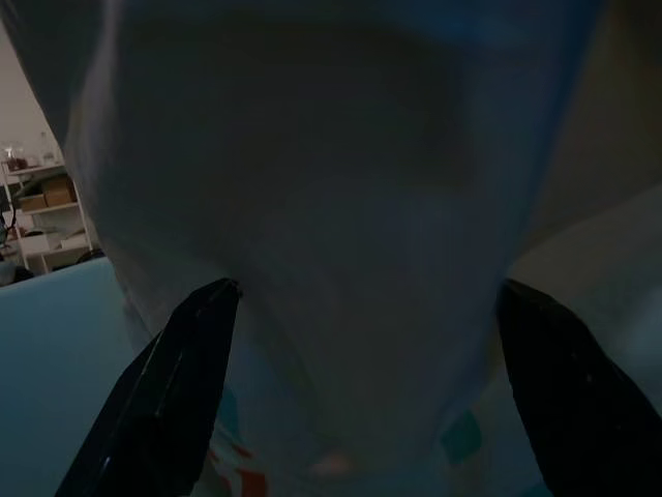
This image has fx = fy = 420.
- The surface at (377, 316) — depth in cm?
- 10.1 cm.
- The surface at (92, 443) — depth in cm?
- 6.3 cm.
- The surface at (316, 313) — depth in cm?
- 10.6 cm.
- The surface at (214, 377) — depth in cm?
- 9.1 cm.
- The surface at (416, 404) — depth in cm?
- 11.7 cm.
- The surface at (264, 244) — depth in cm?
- 10.0 cm.
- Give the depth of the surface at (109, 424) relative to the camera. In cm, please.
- 6.5 cm.
